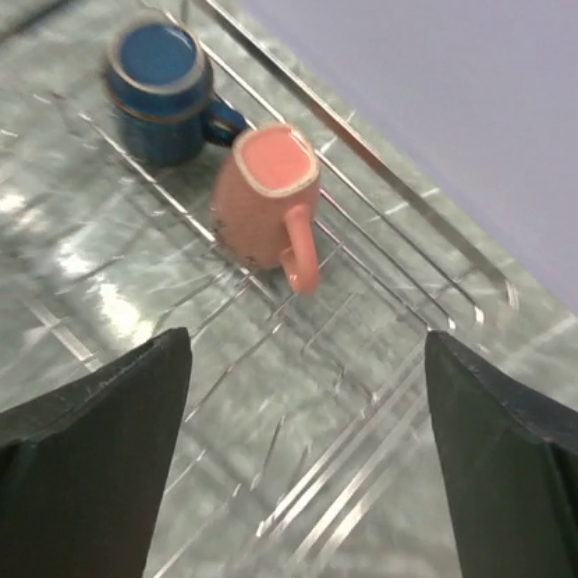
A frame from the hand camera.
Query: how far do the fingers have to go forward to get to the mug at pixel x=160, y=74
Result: Approximately 19.8 cm.
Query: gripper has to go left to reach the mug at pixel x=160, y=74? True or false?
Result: True
